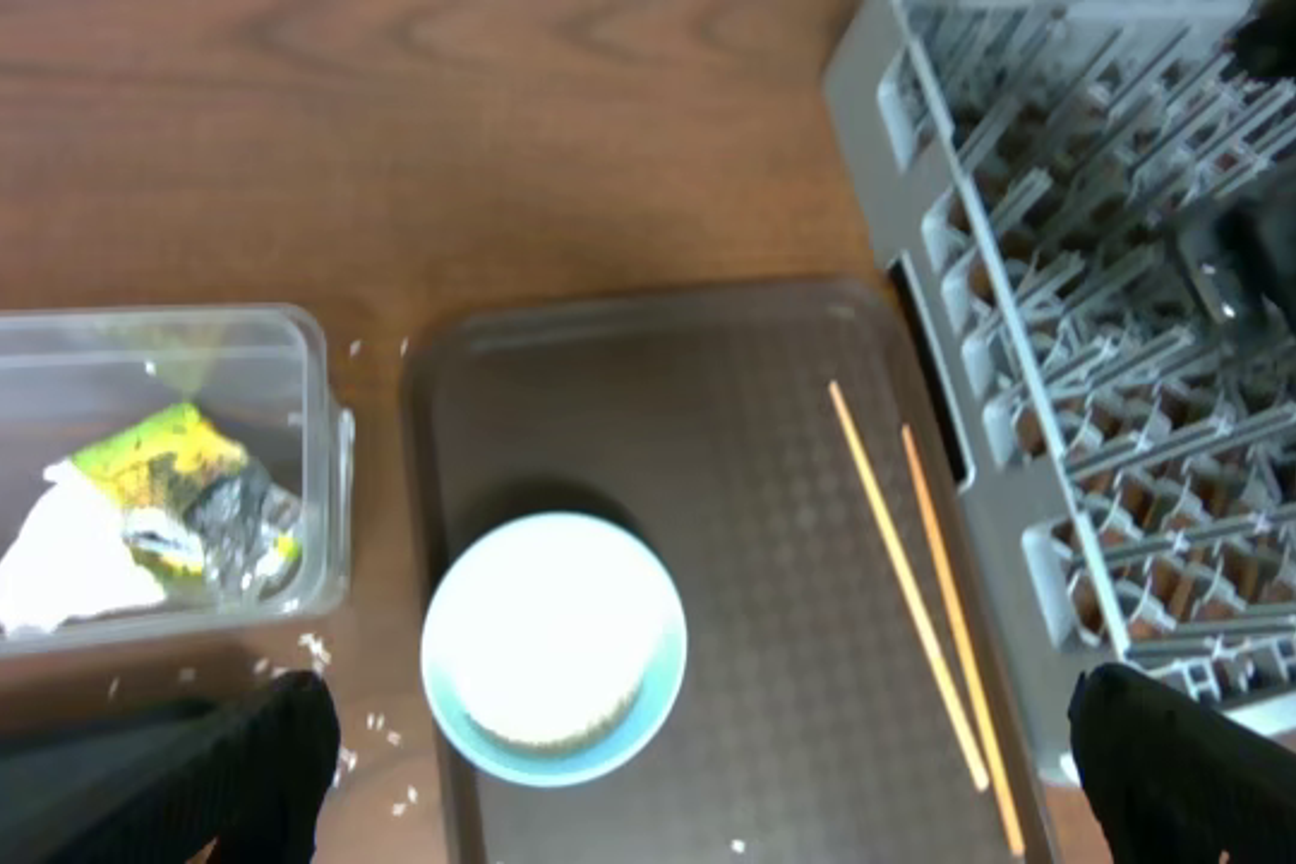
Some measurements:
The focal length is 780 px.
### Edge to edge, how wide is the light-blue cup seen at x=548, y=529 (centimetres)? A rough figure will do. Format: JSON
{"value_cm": 12}

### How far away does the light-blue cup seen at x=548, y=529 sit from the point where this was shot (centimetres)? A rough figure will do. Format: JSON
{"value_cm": 38}

